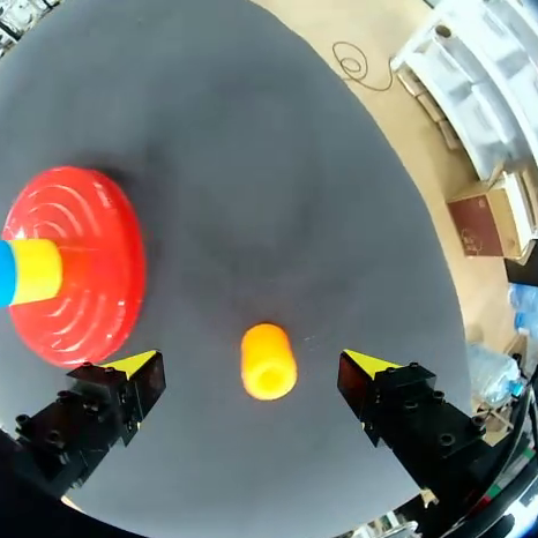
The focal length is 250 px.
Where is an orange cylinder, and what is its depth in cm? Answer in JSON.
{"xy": [269, 360], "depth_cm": 12.1}
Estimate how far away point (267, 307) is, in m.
0.173
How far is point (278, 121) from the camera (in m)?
0.162
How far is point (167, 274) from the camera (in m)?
0.169
